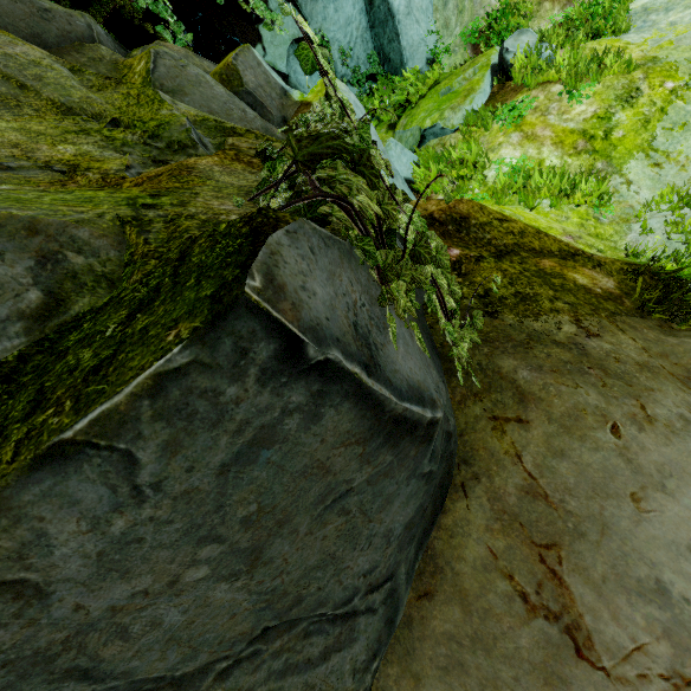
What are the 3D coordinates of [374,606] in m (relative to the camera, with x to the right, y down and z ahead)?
(0.13, 1.21, 1.77)

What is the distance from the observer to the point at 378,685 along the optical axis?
237 centimetres

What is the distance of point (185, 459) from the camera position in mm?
920

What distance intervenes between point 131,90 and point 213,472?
337 cm

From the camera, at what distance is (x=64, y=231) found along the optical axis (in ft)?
3.65

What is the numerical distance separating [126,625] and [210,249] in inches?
43.2

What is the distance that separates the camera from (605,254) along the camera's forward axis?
462 centimetres

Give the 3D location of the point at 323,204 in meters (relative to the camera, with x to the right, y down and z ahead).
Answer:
(-0.08, -0.51, 1.35)

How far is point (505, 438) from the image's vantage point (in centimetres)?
250

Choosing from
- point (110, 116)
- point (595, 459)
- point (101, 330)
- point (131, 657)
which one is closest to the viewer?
point (101, 330)

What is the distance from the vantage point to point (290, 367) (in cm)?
96

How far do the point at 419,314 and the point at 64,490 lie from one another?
7.25 ft

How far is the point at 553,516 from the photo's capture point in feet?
7.71

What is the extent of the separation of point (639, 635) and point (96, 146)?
4475mm

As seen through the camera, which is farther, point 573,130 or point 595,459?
point 573,130

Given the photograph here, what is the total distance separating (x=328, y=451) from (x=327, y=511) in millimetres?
282

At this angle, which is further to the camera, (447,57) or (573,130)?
(447,57)

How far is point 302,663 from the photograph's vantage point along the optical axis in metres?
1.57

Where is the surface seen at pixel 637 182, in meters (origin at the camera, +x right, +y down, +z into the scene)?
(4.26, -2.38, 5.63)

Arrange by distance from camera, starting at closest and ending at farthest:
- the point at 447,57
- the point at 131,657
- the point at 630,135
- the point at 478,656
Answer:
the point at 131,657, the point at 478,656, the point at 630,135, the point at 447,57

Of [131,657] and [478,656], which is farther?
[478,656]

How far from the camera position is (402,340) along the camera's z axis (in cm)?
160

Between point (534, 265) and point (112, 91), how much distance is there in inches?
157
